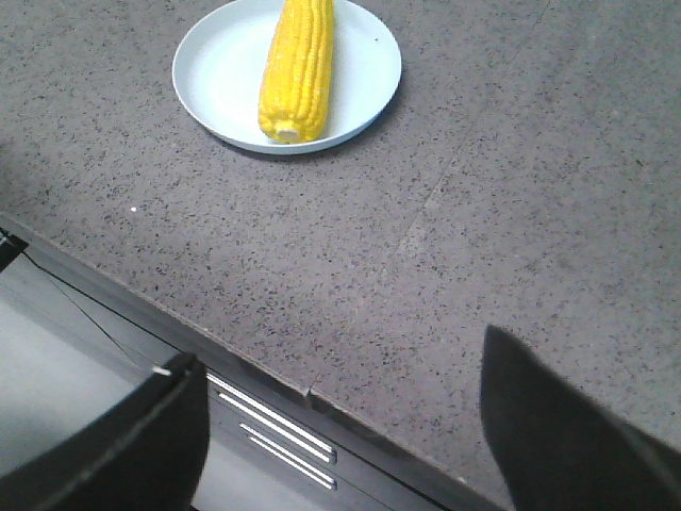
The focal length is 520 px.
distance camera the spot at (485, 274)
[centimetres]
It's about 34.7 cm away.
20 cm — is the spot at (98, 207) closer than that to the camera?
No.
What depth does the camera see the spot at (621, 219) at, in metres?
0.369 m from the camera.
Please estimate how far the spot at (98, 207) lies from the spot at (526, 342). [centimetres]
roughly 30.2 cm
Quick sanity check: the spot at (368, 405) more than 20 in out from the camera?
No.
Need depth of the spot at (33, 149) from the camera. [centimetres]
That's 40.2 cm.
